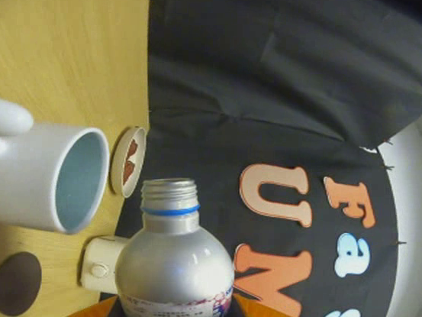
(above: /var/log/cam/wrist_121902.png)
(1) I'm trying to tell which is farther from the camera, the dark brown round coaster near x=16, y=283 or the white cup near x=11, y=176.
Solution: The dark brown round coaster
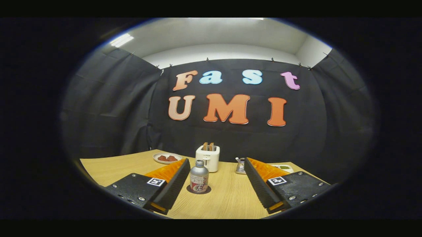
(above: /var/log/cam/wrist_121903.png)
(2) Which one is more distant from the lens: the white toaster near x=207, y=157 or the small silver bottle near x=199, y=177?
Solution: The white toaster
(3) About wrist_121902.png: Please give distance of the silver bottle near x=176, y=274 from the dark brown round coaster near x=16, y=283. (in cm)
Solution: Approximately 21.2 cm
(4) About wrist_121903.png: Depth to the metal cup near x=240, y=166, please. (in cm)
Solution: Approximately 54.8 cm
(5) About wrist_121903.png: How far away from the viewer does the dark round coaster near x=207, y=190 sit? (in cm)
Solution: Approximately 36.9 cm
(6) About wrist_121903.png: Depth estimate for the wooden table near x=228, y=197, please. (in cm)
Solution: Approximately 31.9 cm
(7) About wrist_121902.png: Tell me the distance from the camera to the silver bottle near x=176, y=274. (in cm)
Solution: Approximately 9.4 cm
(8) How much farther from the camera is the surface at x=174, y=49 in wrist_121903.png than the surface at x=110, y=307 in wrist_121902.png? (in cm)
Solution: 127.5 cm
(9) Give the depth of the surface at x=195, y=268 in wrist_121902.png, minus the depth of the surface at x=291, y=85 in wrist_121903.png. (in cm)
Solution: -62.6 cm
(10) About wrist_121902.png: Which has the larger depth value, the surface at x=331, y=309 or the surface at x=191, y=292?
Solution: The surface at x=331, y=309
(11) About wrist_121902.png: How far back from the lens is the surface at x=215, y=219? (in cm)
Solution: Approximately 65.6 cm
